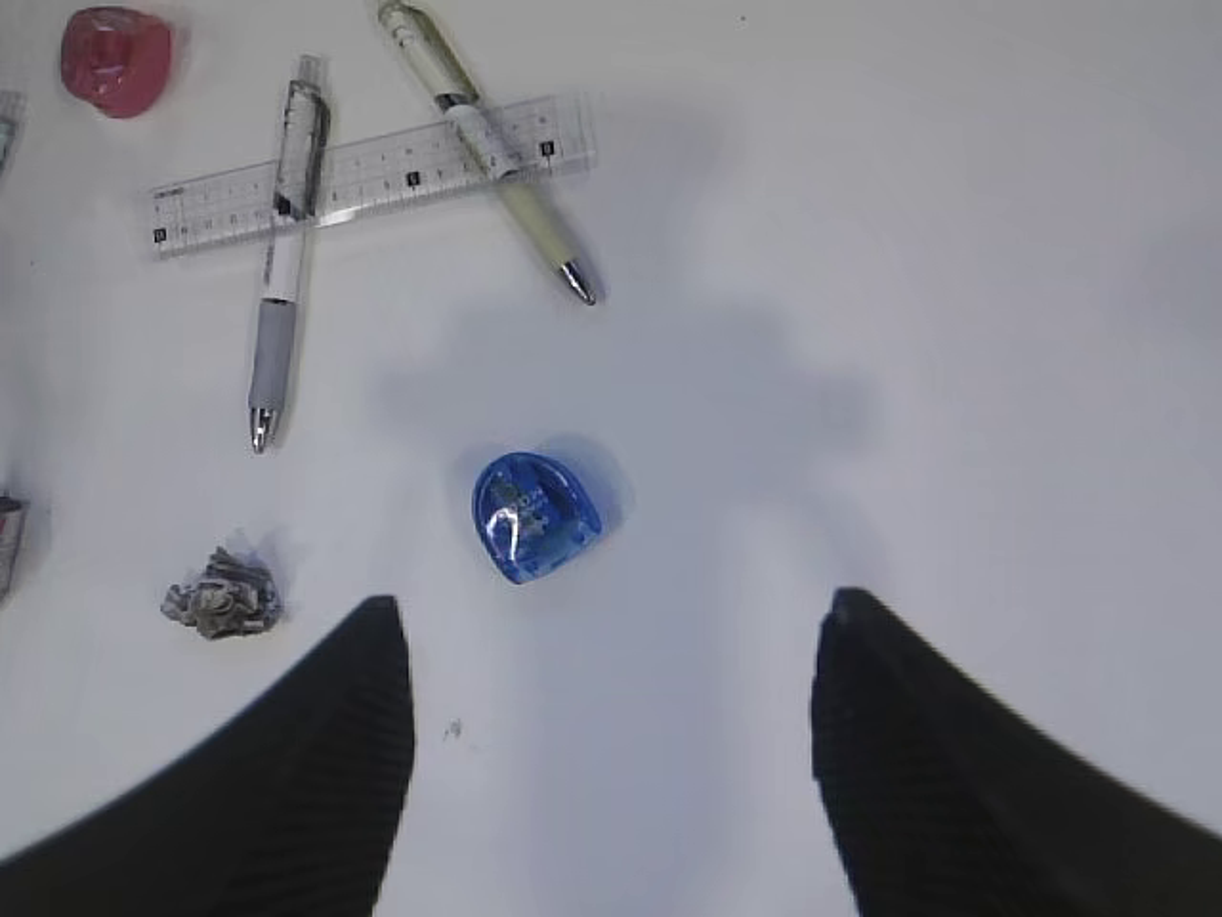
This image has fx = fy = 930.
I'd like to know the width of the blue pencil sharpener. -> Roughly 0.038m.
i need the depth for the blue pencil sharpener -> It's 0.305m away.
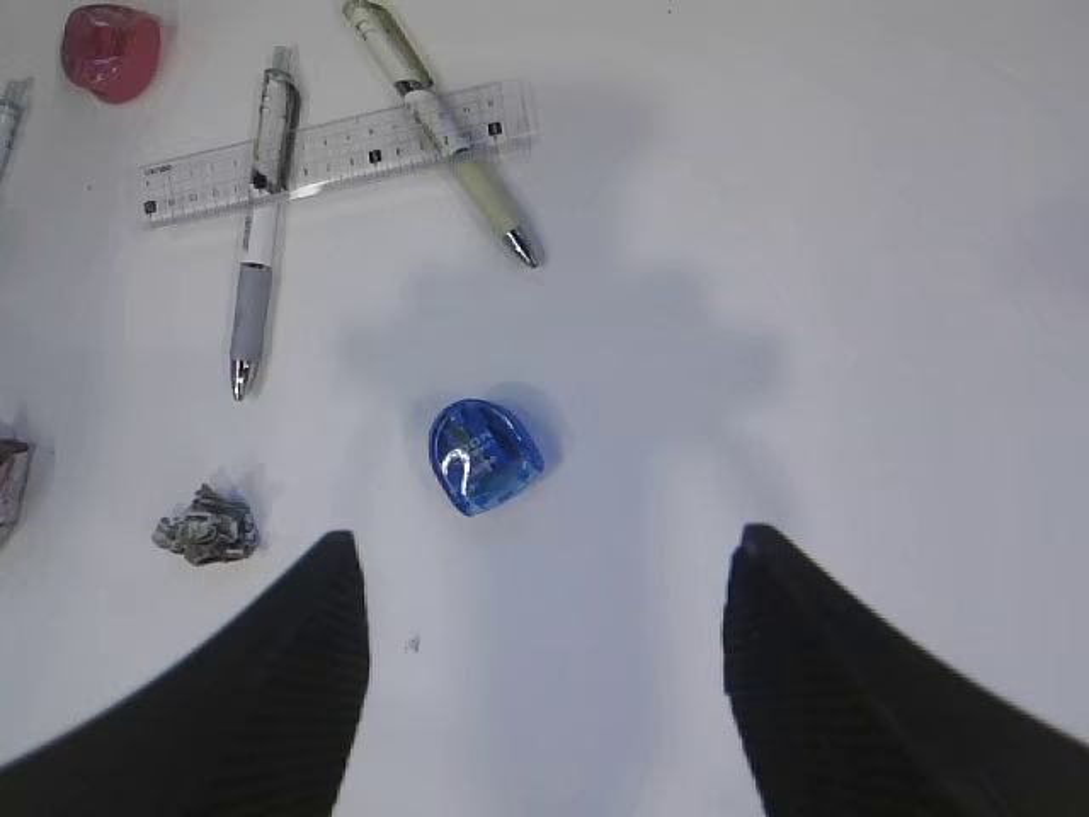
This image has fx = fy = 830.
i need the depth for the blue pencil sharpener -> It's 0.304m away.
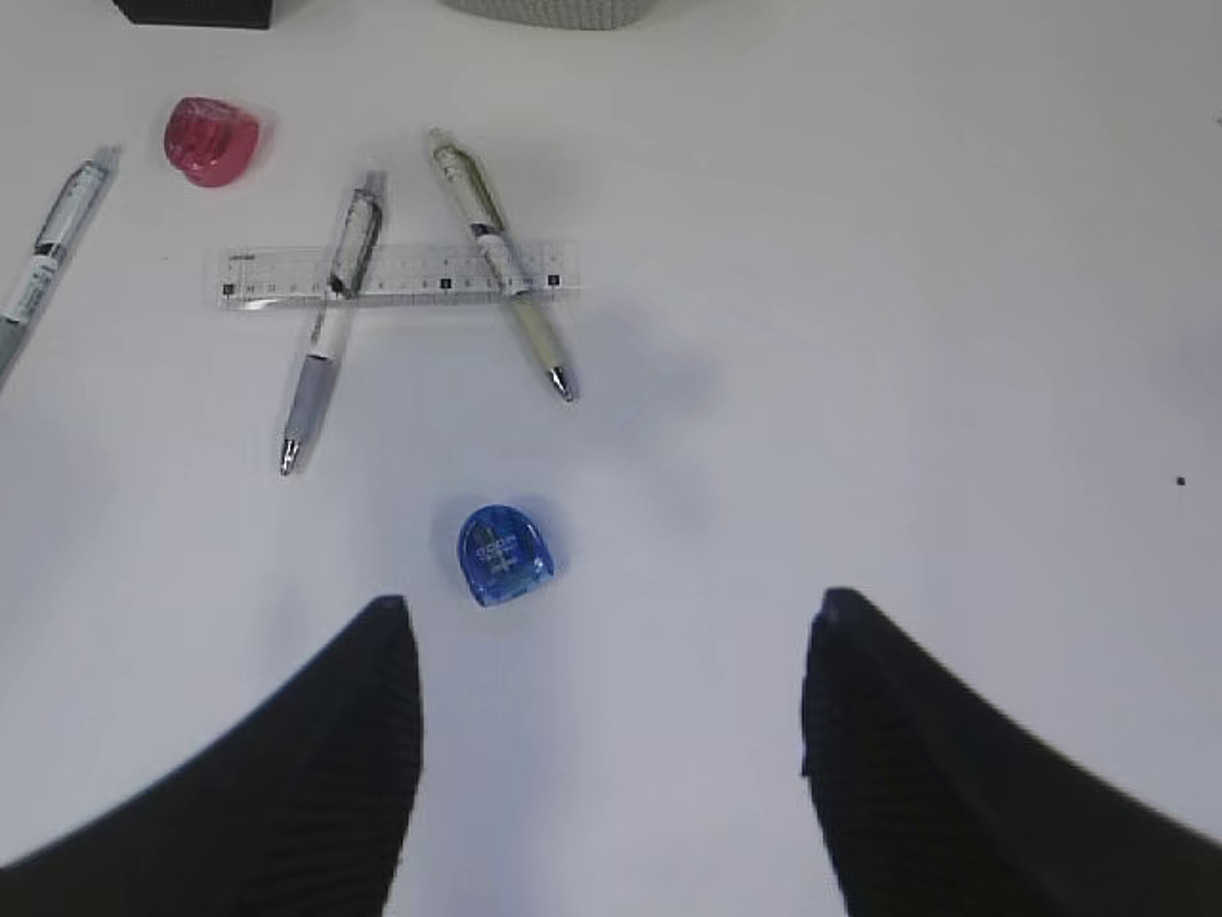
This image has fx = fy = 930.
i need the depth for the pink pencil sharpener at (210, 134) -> It's 0.442m away.
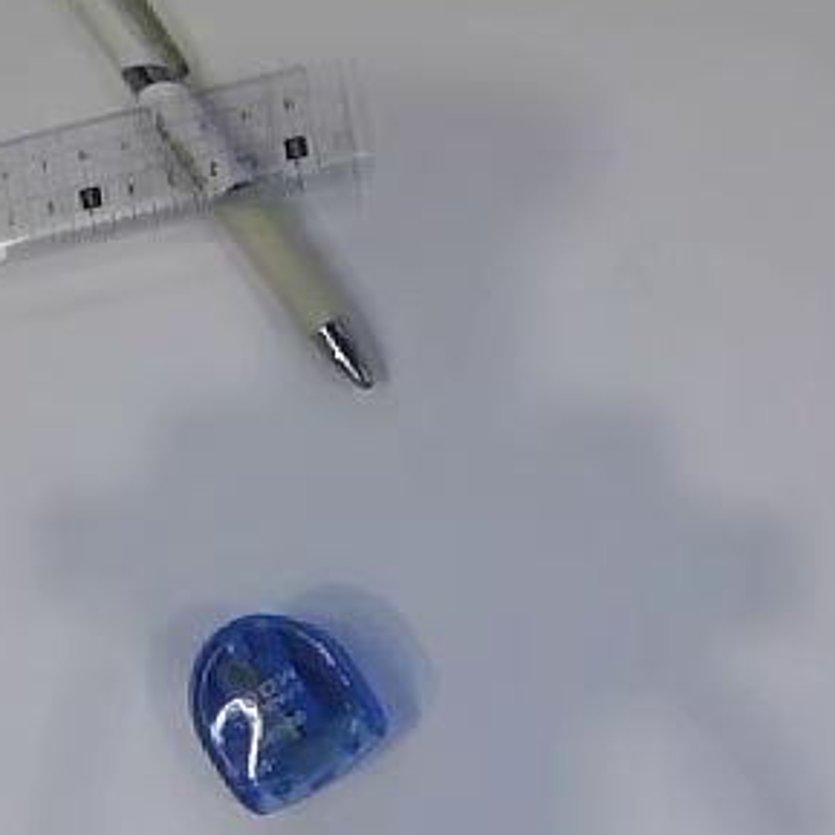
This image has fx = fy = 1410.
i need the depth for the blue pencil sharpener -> It's 0.303m away.
